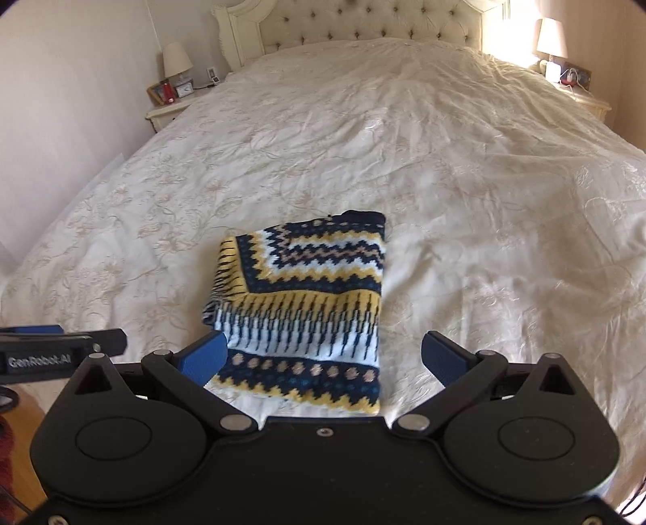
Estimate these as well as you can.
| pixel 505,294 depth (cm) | 34.0 |
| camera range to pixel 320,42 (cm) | 133.6 |
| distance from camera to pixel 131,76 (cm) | 130.5 |
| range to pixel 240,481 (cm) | 4.1 |
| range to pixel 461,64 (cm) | 102.0 |
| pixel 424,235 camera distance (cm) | 42.3 |
